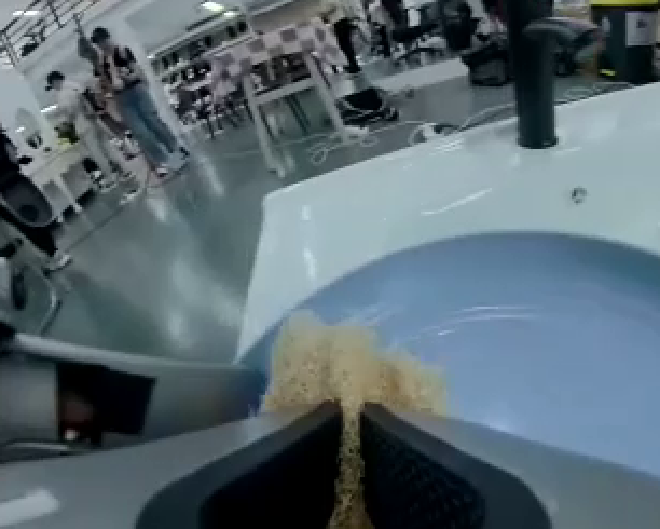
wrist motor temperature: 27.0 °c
**Question:** Estimate the distance from the camera to the spot at (531, 5). In cm, please. Digits only.
**Answer:** 20

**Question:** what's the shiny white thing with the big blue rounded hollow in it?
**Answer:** a sink or basin

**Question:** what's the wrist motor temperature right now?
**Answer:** 27.0 °c

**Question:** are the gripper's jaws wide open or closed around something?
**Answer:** closed around something

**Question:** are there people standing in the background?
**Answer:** yes, a few people are standing over on the left side of the room.

